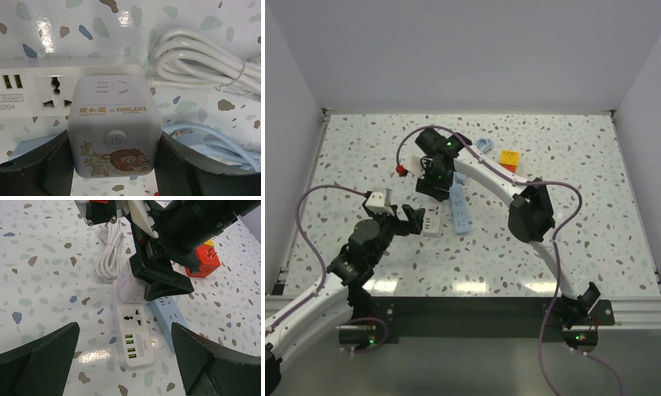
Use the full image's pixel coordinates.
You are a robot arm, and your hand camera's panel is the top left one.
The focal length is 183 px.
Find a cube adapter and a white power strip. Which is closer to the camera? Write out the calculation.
Cube adapter: at (112, 127), depth ≈ 10.4 cm
White power strip: at (6, 92), depth ≈ 16.3 cm
Compare the depths: 10.4 < 16.3
Answer: cube adapter
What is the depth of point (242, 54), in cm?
19.2
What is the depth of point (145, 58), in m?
0.188
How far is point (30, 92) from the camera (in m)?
0.164
